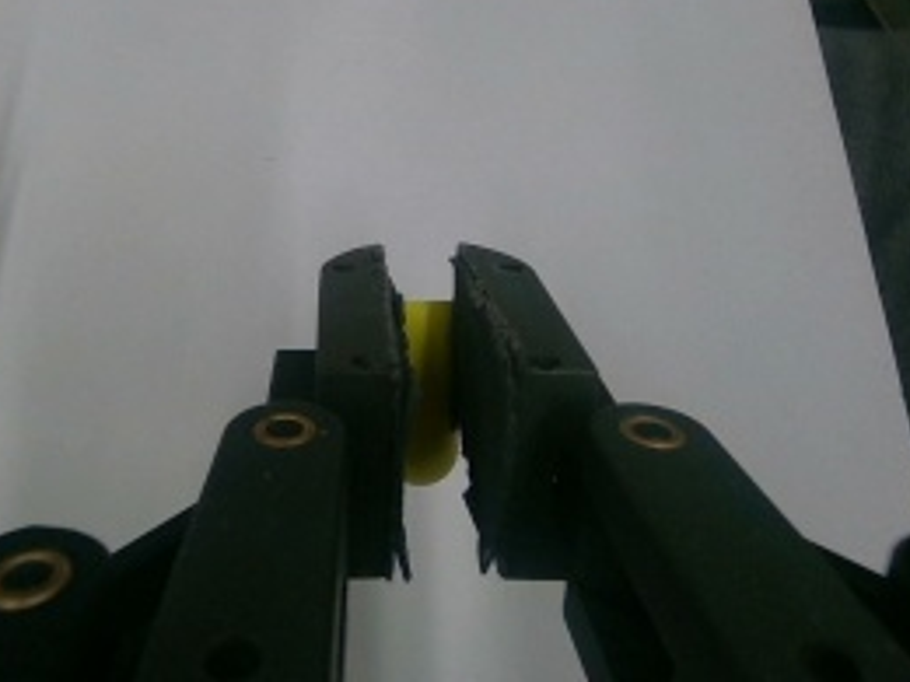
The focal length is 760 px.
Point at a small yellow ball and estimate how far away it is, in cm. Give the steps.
Location: (428, 403)
Opposite edges: (430, 302), (430, 484)
Apparent span = 484 − 302 = 182 px
Actual span ≈ 2.3 cm
Distance = focal length × actual span / apparent span = 760 × 2.3 / 182 = 9.6 cm
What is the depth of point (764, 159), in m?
0.169
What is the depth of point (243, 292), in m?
0.168
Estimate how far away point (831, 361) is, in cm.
15.3
